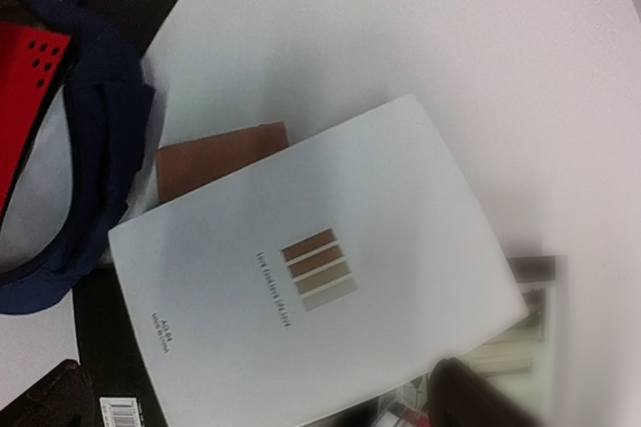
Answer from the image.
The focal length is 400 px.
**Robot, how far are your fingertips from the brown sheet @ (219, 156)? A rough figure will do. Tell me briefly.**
It's 23 cm.

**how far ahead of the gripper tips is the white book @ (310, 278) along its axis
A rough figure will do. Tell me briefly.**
Estimated 11 cm.

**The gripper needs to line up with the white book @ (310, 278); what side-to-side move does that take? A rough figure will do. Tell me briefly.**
Roughly 2 cm right for the white book @ (310, 278).

